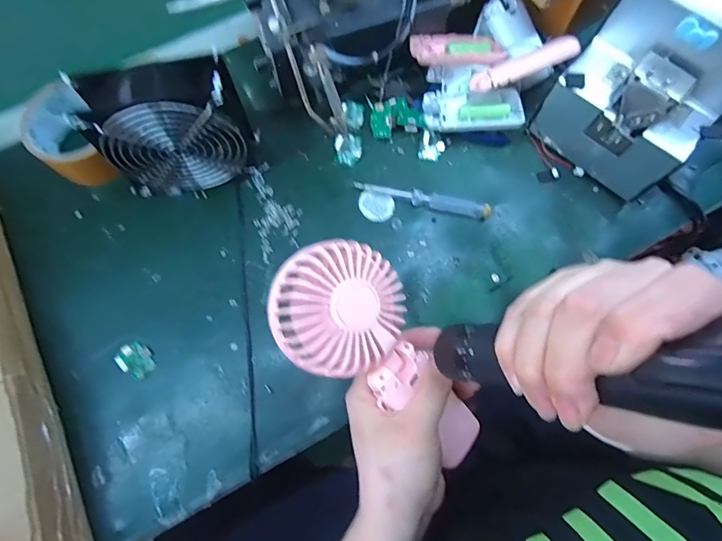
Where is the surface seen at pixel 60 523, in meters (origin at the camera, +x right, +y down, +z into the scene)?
(-0.220, 0.186, 0.311)

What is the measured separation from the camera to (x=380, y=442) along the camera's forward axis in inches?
10.75

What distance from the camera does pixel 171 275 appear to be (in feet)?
1.322

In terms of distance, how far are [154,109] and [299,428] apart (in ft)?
0.929

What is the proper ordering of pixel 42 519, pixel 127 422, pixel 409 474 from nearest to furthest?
pixel 409 474, pixel 42 519, pixel 127 422

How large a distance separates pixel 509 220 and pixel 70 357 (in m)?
0.424

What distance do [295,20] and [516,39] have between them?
0.253 metres

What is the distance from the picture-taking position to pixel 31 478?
30.5 centimetres

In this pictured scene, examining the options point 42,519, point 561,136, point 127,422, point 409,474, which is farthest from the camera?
point 561,136

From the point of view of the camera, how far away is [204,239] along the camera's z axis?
41.3 cm

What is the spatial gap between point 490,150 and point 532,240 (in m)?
0.102

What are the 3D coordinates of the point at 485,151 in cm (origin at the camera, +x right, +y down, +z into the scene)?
(12.7, -12.2, 43.5)

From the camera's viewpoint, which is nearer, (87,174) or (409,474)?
(409,474)

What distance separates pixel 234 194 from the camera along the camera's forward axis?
42.6 centimetres

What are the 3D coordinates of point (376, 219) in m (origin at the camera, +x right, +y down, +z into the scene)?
(0.015, -0.050, 0.415)

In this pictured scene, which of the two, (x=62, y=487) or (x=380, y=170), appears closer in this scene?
(x=62, y=487)

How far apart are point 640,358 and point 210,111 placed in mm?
322

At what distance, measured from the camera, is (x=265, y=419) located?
36.3 cm

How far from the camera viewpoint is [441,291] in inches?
15.57

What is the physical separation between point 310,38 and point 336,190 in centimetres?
15.1

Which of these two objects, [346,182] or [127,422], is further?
[346,182]

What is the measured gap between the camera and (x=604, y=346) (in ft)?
0.507

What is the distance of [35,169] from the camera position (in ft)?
1.403
